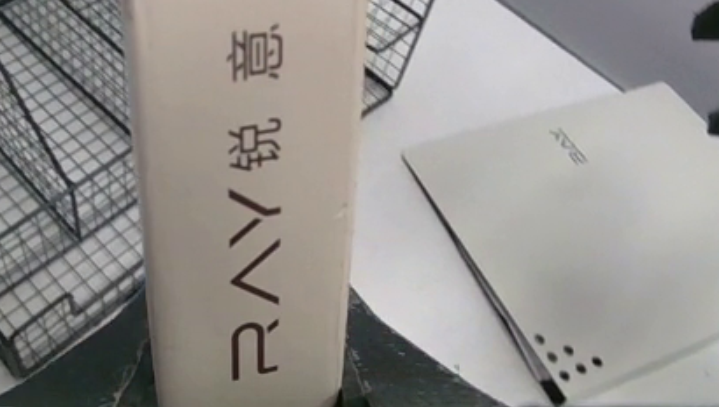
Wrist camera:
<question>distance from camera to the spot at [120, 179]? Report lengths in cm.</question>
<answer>58 cm</answer>
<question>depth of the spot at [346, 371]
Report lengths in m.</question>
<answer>0.09 m</answer>
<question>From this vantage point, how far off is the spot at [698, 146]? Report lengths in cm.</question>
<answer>74 cm</answer>
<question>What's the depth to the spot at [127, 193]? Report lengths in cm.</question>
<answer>58 cm</answer>
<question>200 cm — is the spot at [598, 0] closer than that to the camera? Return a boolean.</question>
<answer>True</answer>
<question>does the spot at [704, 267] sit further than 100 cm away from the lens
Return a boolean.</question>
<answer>False</answer>
